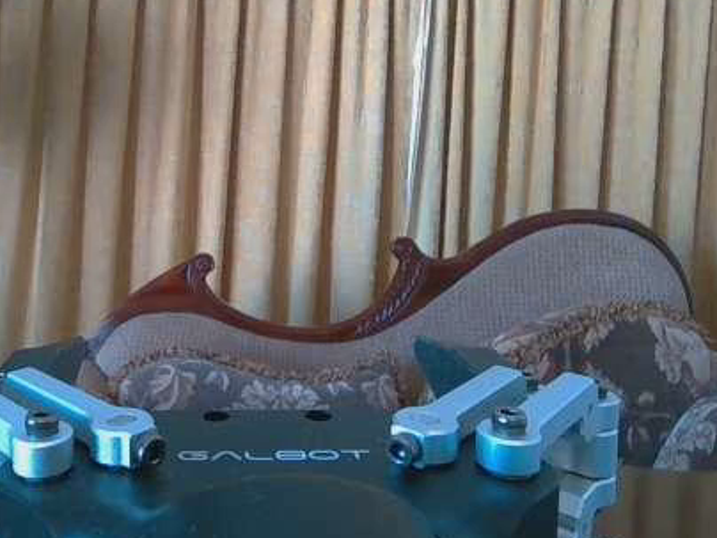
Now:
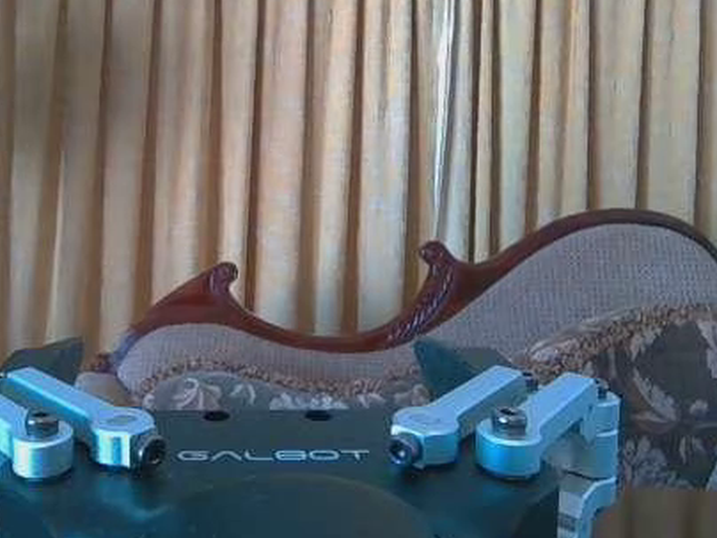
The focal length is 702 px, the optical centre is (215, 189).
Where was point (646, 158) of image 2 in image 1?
[610, 162]
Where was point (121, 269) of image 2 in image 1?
[100, 258]
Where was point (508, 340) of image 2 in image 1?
[471, 332]
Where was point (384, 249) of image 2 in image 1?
[357, 244]
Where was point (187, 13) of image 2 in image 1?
[170, 9]
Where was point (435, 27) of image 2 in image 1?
[412, 30]
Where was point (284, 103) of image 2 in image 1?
[264, 100]
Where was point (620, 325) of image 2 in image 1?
[576, 320]
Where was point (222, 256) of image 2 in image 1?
[200, 248]
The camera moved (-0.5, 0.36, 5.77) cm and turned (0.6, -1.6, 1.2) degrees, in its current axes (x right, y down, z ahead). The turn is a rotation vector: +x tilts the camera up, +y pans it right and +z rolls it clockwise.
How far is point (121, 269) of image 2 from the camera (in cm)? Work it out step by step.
Same point in image 1: (100, 258)
Lens distortion: small
With the camera's turn undone = (100, 258) rotated by (-0.6, 1.6, -1.2) degrees = (121, 267)
Parallax in y = 267 - 269 = -2 px, too small to triangulate
Depth ≈ 246.0 cm
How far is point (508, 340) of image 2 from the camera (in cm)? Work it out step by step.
Same point in image 1: (471, 332)
Lens distortion: small
With the camera's turn undone = (471, 332) rotated by (-0.6, 1.6, -1.2) degrees = (497, 336)
Parallax in x = 497 - 508 = -11 px
Pixels from centre = 497 - 215 = 282 px
Depth = (focal length × move right - pixels from centre × move ahead) / parallax = (702 × (-0.5) - 282 × 5.77) / (-11) = (-351 - 1627.14) / (-11) = -1978.14 / (-11) = 179.8 cm
